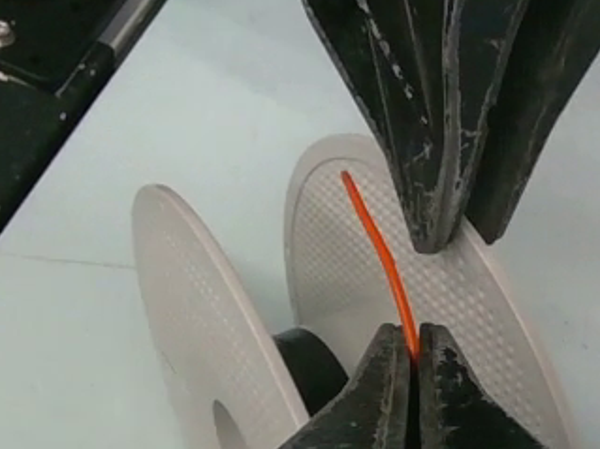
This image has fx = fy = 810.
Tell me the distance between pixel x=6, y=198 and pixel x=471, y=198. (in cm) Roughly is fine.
27

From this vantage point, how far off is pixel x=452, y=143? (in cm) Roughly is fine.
19

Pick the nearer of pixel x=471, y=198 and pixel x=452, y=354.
pixel x=452, y=354

